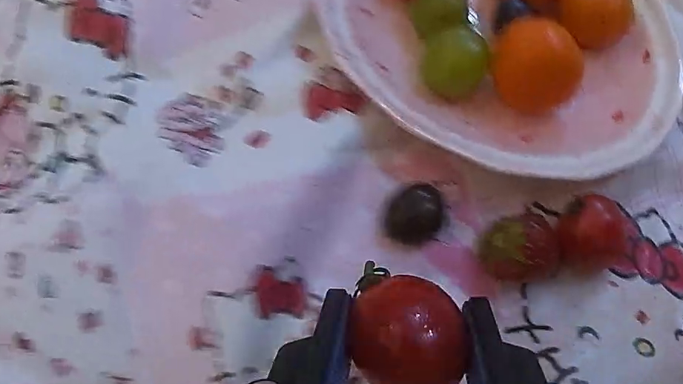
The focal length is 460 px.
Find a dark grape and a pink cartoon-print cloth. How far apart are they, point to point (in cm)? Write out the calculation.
Dark grape: at (414, 211), depth ≈ 17.4 cm
Pink cartoon-print cloth: at (106, 162), depth ≈ 16.9 cm
Gap in the image plane ≈ 13.6 cm
Depth gap = 17.4 − 16.9 = 0.5 cm
Distance = √(gap in the image plane² + depth gap²) = √(13.6² + 0.5²) = 13.6 cm
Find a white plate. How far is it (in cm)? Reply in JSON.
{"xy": [550, 162], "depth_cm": 18.1}
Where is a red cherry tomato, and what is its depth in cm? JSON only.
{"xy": [408, 339], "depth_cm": 10.1}
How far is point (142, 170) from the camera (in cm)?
16.3
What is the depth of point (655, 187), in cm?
20.5
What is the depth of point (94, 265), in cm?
14.2
